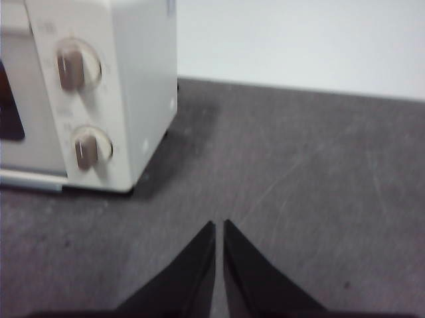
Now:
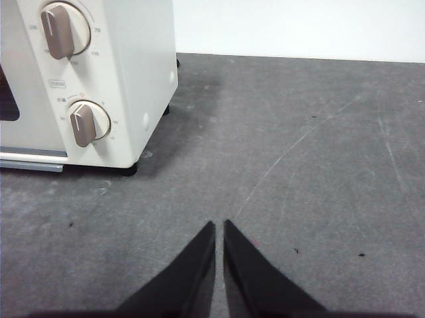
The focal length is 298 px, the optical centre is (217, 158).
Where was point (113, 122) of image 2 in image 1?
[115, 148]
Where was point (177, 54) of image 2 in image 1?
[178, 80]
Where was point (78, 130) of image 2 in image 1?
[81, 156]
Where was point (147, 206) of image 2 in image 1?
[142, 228]
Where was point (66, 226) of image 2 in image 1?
[62, 246]
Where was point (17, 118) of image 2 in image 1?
[22, 139]
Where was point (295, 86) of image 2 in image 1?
[289, 115]
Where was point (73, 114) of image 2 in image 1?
[78, 140]
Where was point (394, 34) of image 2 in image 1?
[383, 70]
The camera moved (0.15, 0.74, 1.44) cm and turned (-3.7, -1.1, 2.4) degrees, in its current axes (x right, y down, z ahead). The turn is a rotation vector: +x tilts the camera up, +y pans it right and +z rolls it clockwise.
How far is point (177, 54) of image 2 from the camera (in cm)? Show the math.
Match in image 1: (178, 80)
Lens distortion: small
Without the rotation = (178, 80) rotated by (3.7, 1.1, -2.4) degrees = (179, 61)
Disparity in y = 61 - 54 = 7 px, too small to triangulate
Estimated depth ≈ 66.3 cm
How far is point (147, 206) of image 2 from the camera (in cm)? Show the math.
Match in image 1: (142, 228)
Lens distortion: small
Without the rotation = (142, 228) rotated by (3.7, 1.1, -2.4) degrees = (152, 211)
Disparity in x = 152 - 147 = 5 px, too small to triangulate
Estimated depth ≈ 28.3 cm
